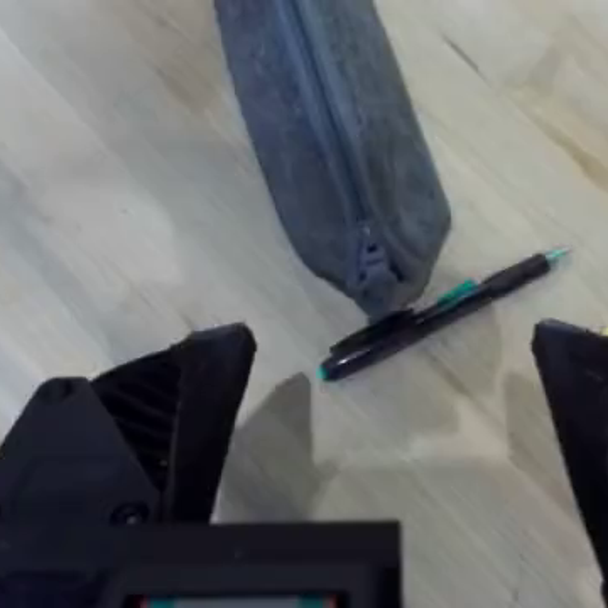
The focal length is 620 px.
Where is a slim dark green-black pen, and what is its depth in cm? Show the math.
Pixel: (438, 316)
Edges: (320, 370), (563, 248)
Apparent size = sqrt((563 - 320)^2 + (370 - 248)^2) = 272 px
True size: about 14.1 cm
Distance from the camera = focal length * true size / apparent size = 620 * 14.1 / 272 = 32.1 cm
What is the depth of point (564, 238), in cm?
33.0
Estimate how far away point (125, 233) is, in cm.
31.9
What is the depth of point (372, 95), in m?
0.258
